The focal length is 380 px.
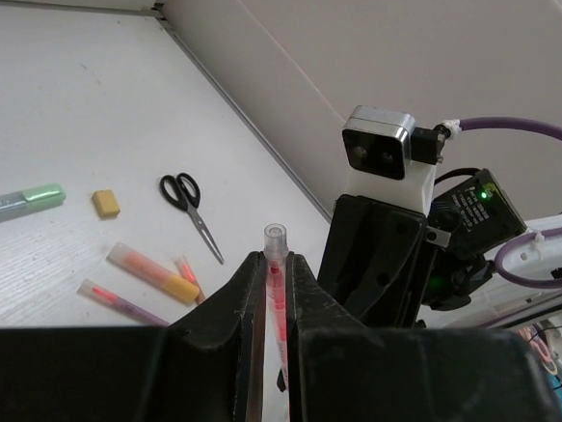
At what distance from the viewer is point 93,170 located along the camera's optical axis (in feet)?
1.662

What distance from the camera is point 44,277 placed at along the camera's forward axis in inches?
15.62

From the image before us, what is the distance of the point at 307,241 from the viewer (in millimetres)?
731

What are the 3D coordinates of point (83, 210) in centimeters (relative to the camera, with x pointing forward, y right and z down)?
(46.6, -24.1, -0.1)

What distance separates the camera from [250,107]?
0.876 metres

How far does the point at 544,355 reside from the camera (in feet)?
3.537

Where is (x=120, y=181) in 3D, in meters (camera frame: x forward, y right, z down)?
(0.525, -0.221, -0.041)

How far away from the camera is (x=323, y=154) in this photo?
0.841 metres

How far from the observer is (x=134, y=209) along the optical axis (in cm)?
51.5

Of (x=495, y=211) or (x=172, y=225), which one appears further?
(x=172, y=225)

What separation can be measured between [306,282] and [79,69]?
2.053ft

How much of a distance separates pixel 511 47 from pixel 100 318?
73.9 centimetres

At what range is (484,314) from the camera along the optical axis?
2.652 feet

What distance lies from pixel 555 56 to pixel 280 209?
21.06 inches

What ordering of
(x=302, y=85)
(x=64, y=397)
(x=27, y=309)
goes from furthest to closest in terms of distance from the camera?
(x=302, y=85) > (x=27, y=309) > (x=64, y=397)

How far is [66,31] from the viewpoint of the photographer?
0.620m

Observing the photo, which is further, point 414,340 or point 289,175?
point 289,175

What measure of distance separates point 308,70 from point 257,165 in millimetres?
227

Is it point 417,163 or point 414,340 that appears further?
point 417,163

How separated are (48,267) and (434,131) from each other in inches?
15.70

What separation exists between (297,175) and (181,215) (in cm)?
38.7

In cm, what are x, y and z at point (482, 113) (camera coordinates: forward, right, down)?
(68.1, 37.1, -18.0)

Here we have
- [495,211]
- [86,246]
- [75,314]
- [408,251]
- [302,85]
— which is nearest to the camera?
[408,251]
